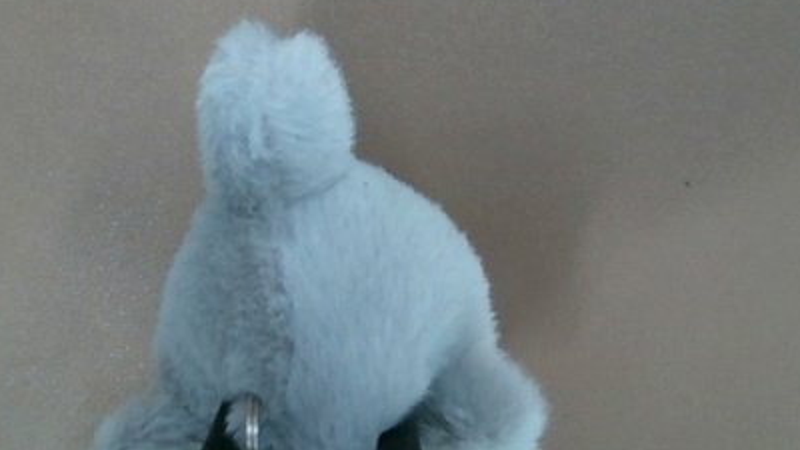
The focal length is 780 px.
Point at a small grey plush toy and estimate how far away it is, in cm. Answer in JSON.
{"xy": [329, 295], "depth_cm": 12.9}
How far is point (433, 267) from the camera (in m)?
0.14
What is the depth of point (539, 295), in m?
0.20
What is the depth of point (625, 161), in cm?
19.1
